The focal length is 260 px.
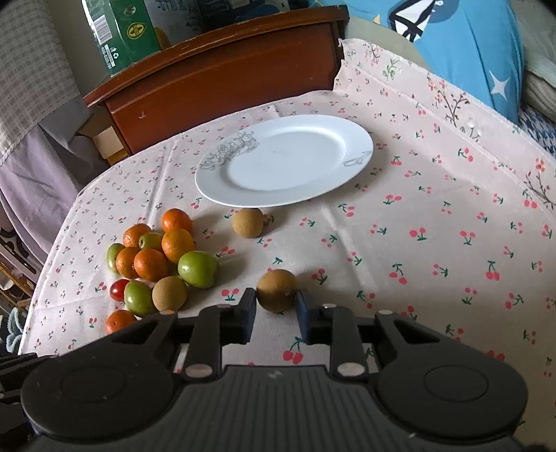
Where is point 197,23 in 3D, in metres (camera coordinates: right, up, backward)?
(-0.195, 0.534, -0.475)

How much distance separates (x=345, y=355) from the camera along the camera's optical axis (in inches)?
2.49

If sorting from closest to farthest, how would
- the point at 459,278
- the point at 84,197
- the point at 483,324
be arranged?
the point at 483,324 → the point at 459,278 → the point at 84,197

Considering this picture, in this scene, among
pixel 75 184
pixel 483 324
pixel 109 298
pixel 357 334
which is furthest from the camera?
pixel 75 184

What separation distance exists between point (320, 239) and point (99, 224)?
32.0cm

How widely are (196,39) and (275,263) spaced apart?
1.219 ft

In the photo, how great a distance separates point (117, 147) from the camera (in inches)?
21.74

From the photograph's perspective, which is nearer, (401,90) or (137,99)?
(401,90)

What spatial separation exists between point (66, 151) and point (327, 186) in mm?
646

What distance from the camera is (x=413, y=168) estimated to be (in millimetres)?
235

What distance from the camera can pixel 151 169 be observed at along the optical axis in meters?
0.383

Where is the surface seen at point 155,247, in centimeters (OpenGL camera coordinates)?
(-11.0, -1.2, -22.3)

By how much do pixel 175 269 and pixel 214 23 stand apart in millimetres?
637

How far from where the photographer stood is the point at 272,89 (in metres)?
0.413

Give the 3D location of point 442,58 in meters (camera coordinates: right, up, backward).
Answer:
(0.160, 0.166, -0.164)

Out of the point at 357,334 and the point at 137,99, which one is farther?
the point at 137,99

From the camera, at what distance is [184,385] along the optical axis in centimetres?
5.1

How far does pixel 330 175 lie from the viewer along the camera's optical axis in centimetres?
24.2

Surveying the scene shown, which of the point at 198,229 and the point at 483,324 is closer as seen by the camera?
the point at 483,324

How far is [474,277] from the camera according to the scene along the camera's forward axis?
0.465 ft

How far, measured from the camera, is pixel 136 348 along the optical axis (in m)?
0.061

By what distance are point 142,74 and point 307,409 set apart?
481 millimetres

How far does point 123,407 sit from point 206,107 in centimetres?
47.4
